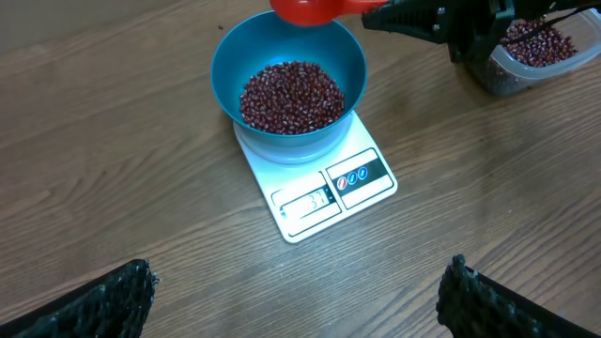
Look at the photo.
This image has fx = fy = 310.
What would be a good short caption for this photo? Weighing dark red beans on a kitchen scale
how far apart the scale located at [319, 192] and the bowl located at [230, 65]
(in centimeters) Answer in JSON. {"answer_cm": 18.0}
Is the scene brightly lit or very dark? Brightly lit
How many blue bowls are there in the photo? There is one blue bowl.
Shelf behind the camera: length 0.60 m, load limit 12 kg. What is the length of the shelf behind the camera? The shelf behind the camera is 0.60 m long.
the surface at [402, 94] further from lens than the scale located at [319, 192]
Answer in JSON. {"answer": true}
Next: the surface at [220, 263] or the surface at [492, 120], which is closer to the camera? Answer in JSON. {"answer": "surface at [220, 263]"}
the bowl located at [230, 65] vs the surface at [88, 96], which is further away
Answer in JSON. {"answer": "surface at [88, 96]"}
